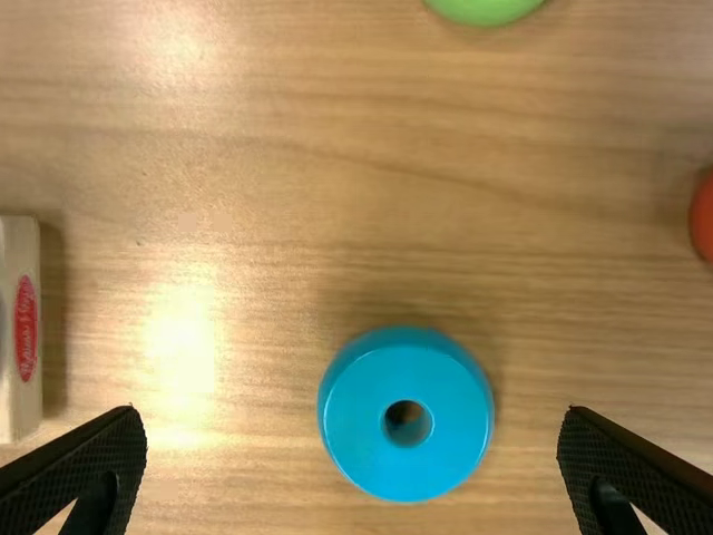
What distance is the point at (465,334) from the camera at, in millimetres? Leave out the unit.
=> 163
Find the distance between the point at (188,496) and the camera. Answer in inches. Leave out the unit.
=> 6.9
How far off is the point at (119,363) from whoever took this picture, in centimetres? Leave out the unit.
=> 17.2
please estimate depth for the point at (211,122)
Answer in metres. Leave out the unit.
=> 0.160
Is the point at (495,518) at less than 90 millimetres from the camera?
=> no
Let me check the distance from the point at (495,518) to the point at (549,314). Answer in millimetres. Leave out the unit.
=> 84
